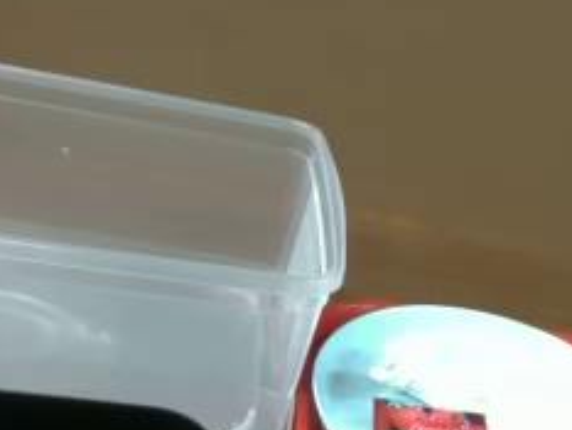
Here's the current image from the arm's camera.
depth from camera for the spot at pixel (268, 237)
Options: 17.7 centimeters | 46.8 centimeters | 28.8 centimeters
46.8 centimeters
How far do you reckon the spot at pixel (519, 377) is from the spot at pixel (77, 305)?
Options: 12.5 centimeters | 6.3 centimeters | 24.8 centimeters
24.8 centimeters
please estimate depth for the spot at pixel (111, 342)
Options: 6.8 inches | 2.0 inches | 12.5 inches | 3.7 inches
12.5 inches
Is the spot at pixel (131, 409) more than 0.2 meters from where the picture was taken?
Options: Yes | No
Yes
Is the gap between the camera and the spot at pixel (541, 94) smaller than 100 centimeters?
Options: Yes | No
Yes
